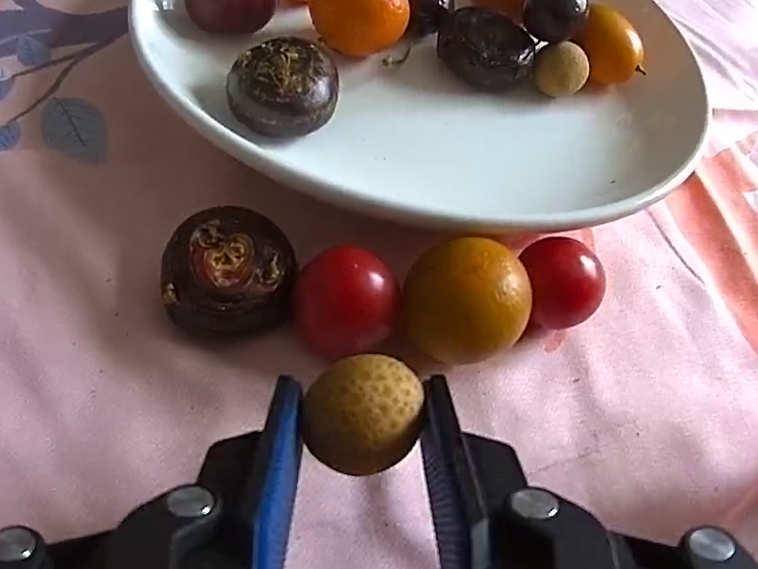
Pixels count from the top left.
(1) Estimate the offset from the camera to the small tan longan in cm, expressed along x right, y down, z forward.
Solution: (0.1, 3.3, 10.8)
